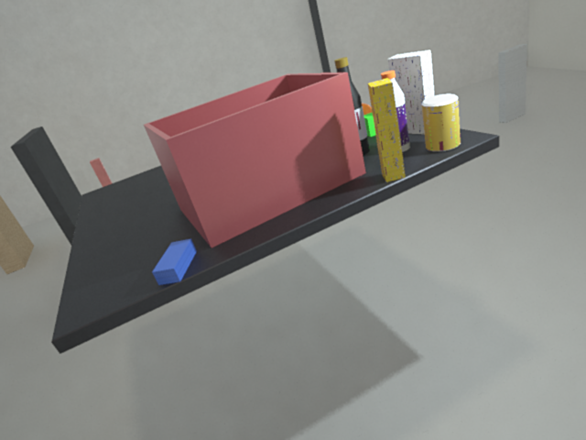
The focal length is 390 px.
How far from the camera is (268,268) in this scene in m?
2.269

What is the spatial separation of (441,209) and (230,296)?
4.440 feet

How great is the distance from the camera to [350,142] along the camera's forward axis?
0.827 meters

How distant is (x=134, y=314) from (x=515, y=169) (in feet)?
8.553

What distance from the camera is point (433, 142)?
2.823 ft

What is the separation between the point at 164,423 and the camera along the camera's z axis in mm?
1510

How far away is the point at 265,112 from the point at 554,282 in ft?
5.028

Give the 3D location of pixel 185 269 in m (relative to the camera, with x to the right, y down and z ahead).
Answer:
(-0.193, 0.090, 0.696)

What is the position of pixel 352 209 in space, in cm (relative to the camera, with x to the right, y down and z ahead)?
(11.9, -2.1, 77.0)

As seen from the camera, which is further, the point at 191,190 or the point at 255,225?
the point at 255,225

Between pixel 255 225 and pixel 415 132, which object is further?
pixel 415 132

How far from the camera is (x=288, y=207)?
2.639 ft

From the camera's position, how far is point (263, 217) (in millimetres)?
783

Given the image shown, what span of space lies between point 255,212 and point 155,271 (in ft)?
0.718

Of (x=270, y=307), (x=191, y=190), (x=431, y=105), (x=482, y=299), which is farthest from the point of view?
(x=270, y=307)

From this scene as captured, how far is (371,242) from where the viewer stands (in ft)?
7.312

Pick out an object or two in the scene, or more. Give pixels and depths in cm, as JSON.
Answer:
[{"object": "block", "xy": [174, 262], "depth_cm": 67.5}, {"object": "box", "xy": [386, 128], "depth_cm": 75.1}, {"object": "can", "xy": [441, 123], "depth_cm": 83.0}]

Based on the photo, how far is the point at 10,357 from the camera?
2.155 m
